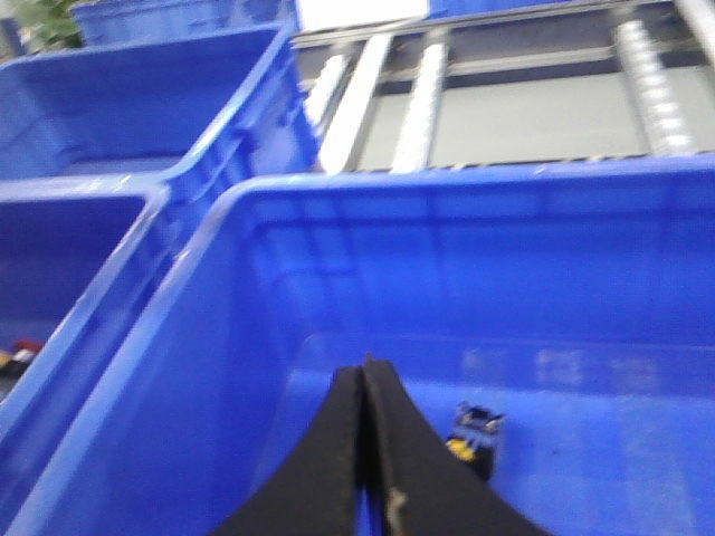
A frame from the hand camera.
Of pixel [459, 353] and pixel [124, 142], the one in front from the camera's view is pixel [459, 353].
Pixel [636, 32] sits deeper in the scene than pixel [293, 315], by 36 cm.
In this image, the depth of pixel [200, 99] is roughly 71 cm.
